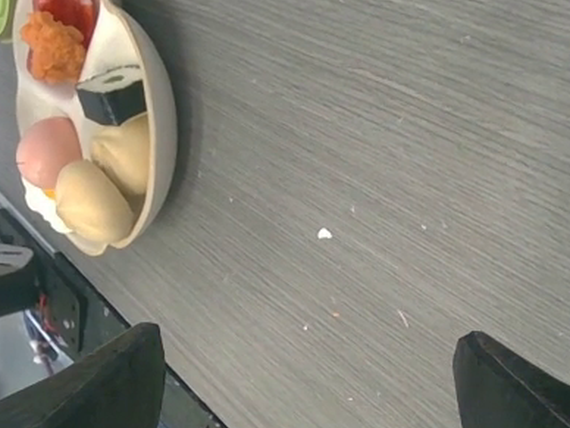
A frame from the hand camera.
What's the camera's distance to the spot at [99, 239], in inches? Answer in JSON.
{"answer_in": 17.2}

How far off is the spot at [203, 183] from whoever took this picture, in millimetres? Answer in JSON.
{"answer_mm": 432}

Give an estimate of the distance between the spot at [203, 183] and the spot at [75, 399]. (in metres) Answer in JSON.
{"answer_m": 0.338}

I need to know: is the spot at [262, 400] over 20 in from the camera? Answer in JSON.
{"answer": false}

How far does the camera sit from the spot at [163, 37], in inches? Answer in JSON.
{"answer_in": 17.0}

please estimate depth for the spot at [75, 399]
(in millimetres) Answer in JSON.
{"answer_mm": 98}

